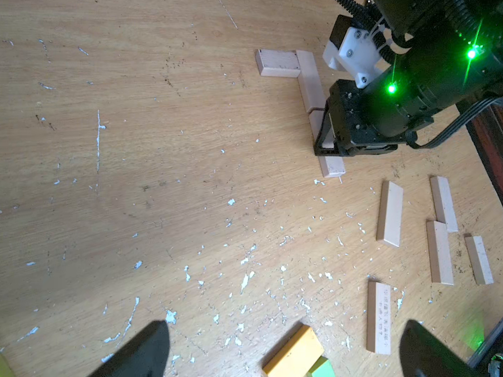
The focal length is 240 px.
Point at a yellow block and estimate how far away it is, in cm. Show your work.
Position in the image: (288, 366)
Opposite edges: (281, 349), (306, 373)
Span in pixels = sqrt((306 - 281)^2 + (373 - 349)^2) = 35 px
Actual span: about 3.4 cm
Depth = focal length * actual span / span in pixels = 240 * 3.4 / 35 = 23.3 cm
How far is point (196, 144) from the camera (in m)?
0.266
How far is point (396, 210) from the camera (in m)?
0.354
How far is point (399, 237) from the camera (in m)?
0.344
